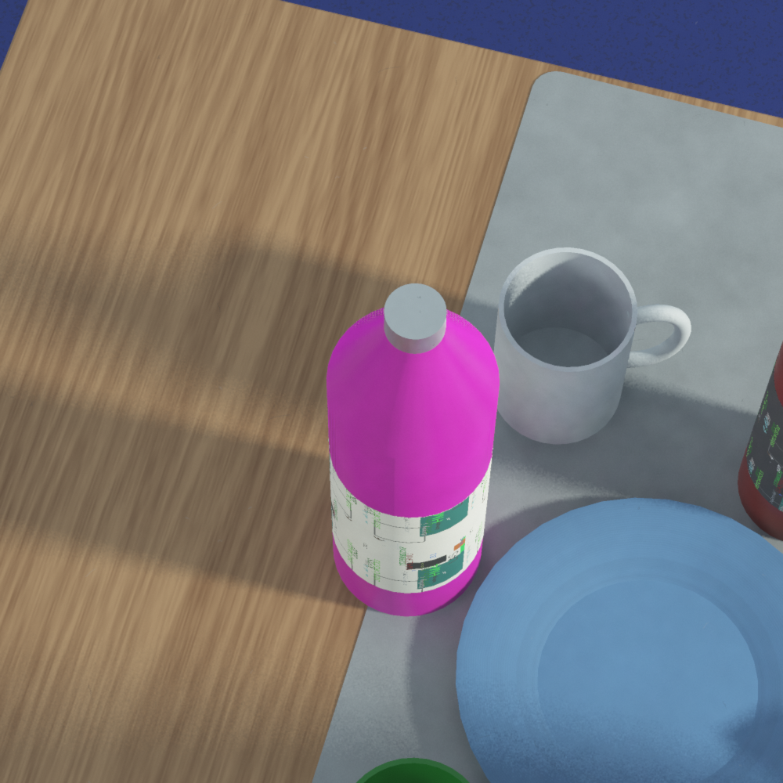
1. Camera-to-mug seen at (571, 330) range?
1.54 m.
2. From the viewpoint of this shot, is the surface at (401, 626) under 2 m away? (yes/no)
Yes.
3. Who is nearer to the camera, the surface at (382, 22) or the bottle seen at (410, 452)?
The bottle seen at (410, 452).
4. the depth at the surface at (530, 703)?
1.44 m.
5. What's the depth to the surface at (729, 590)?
1.47 m.
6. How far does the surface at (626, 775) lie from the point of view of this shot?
1.42 m.
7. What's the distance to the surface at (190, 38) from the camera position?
1.63 m.
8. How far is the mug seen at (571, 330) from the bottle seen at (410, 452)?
0.31 m.
